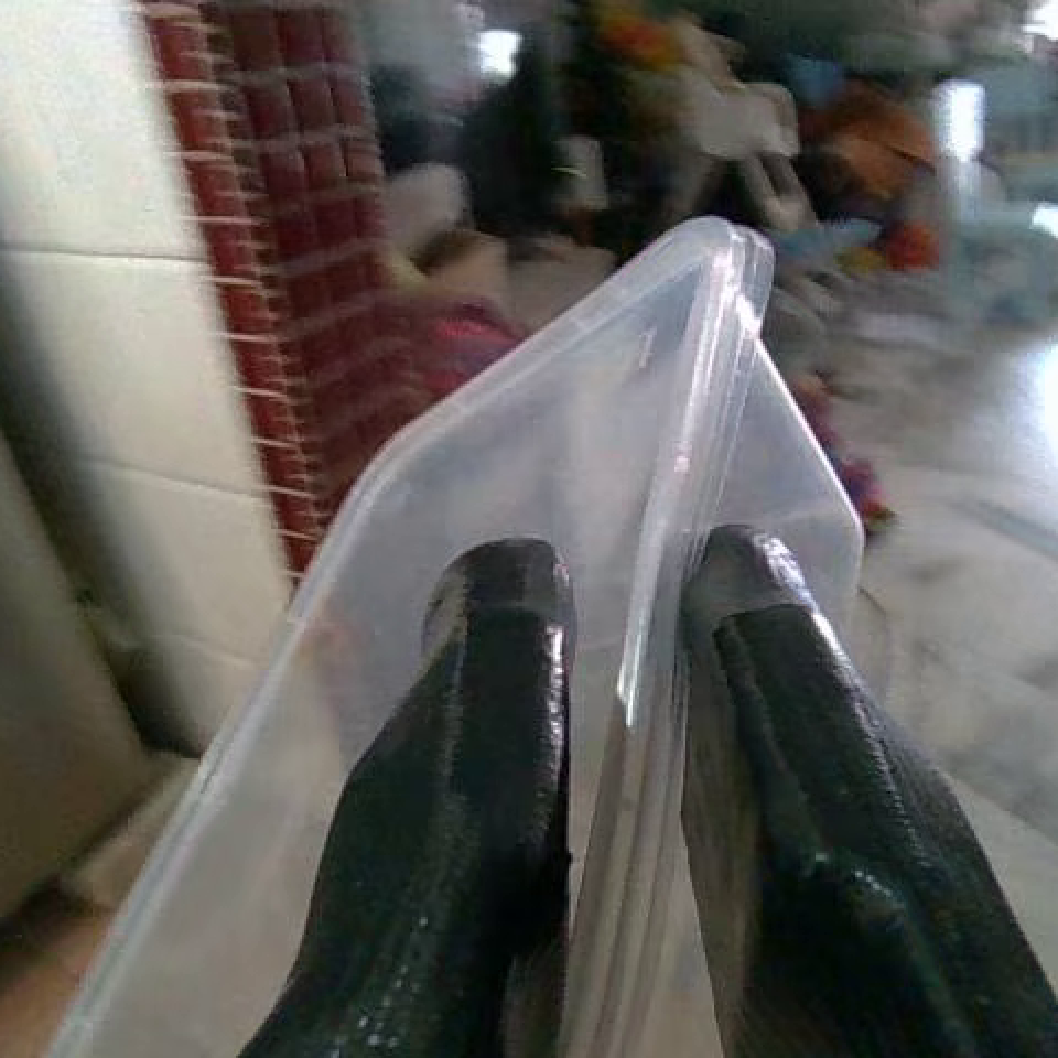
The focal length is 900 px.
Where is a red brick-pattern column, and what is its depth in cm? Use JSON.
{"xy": [258, 76], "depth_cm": 64.7}
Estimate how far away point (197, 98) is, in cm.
62.9
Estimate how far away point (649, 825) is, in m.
0.085
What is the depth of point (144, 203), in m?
0.730
